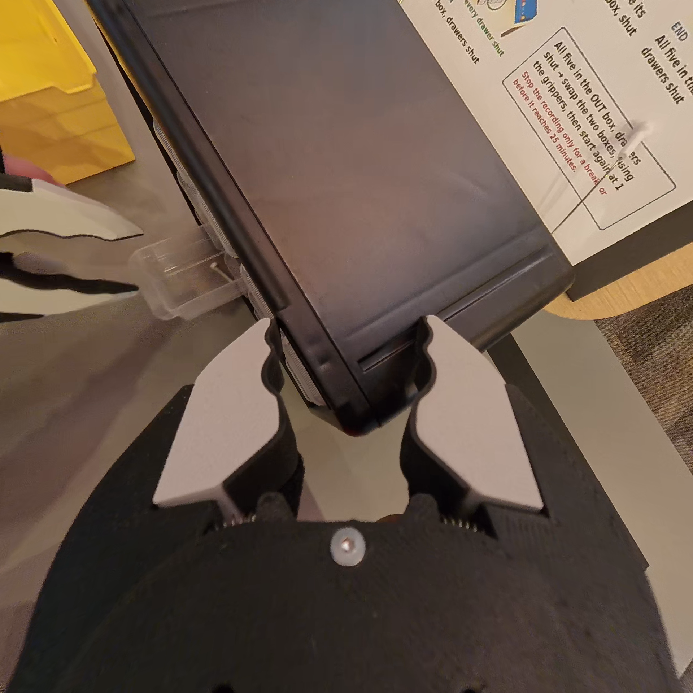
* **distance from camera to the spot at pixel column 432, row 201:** 155 millimetres
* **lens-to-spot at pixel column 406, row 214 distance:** 150 millimetres
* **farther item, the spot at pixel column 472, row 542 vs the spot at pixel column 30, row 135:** the spot at pixel column 30, row 135
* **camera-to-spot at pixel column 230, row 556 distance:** 48 millimetres
